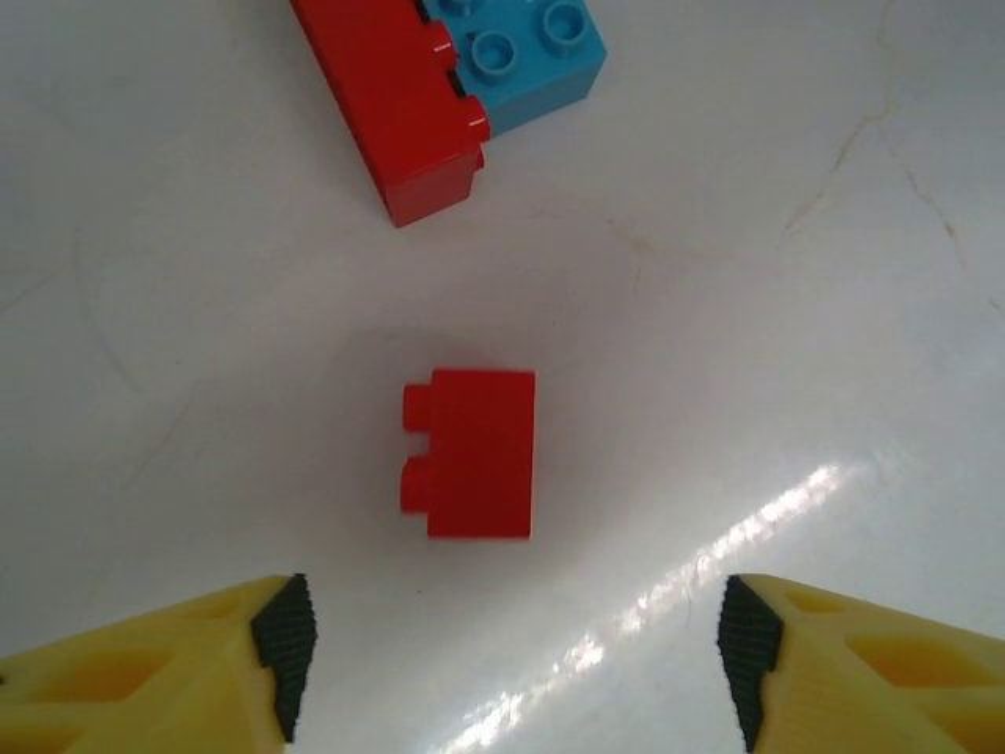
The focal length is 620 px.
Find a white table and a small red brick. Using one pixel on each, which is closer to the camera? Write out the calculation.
White table: at (817, 314), depth ≈ 15.3 cm
Small red brick: at (473, 453), depth ≈ 11.3 cm
Compare the depths: 11.3 < 15.3
Closer: small red brick
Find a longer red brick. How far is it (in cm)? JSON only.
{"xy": [394, 118], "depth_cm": 11.3}
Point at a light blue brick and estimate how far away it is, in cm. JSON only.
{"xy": [526, 47], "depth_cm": 12.7}
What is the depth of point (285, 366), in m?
0.140
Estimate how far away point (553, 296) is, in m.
0.146
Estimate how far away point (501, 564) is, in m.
0.145
